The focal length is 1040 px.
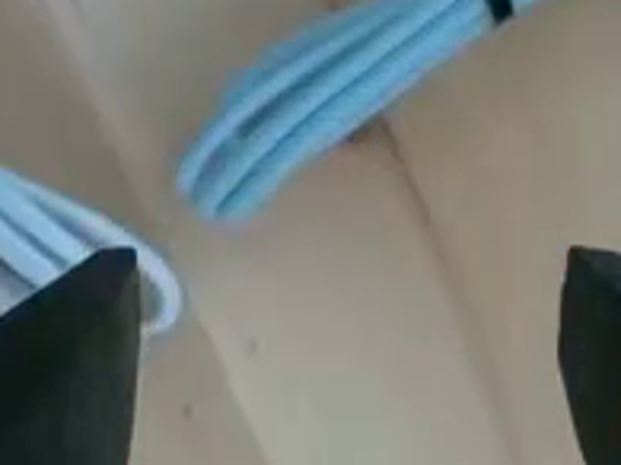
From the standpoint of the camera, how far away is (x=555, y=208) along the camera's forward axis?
187mm

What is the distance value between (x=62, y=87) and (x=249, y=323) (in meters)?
0.053

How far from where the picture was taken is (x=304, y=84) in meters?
0.161

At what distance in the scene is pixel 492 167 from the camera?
18.4 centimetres

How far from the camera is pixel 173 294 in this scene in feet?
0.591

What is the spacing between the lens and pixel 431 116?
0.182 meters

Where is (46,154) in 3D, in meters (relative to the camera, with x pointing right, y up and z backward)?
(-0.046, 0.014, -0.178)

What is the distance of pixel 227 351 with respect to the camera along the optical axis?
0.613 feet

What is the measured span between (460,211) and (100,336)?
0.110 metres

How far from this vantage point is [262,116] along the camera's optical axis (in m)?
0.163

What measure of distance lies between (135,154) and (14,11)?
0.032 meters

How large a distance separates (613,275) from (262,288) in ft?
0.305

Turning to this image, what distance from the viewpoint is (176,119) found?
178mm

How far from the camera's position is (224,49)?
177mm

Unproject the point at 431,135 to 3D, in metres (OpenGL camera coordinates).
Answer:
(0.021, 0.017, -0.183)

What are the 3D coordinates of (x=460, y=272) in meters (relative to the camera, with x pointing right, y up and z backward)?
(0.026, -0.007, -0.188)
